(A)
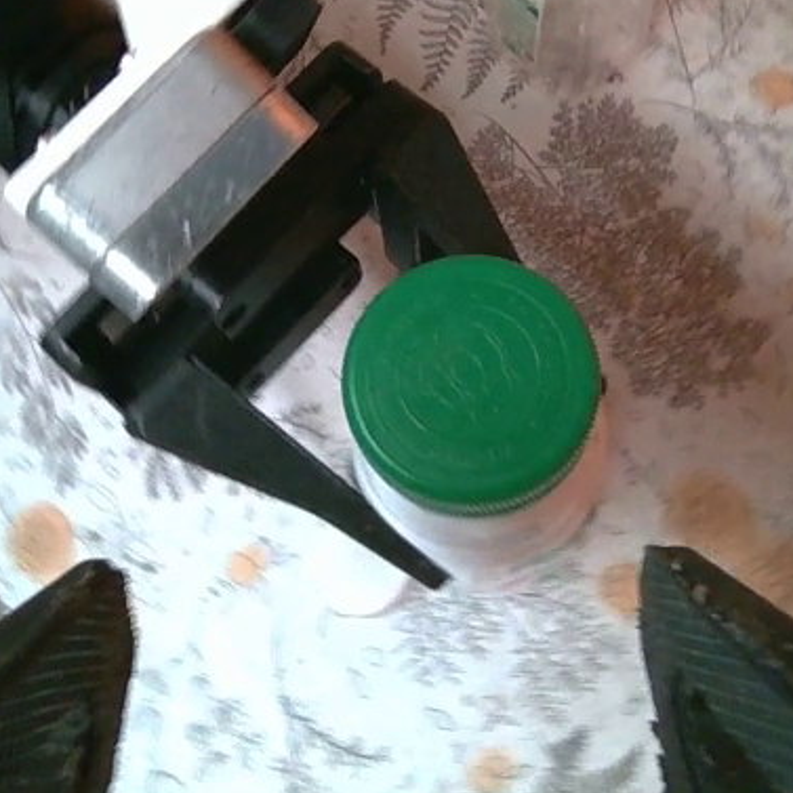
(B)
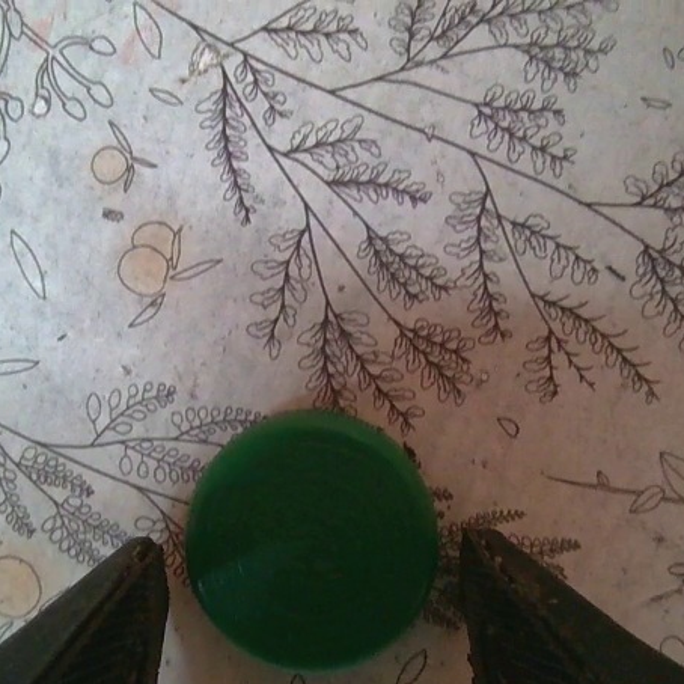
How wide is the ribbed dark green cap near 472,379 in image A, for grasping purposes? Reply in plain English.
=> The ribbed dark green cap near 472,379 in image A: about 0.039 metres.
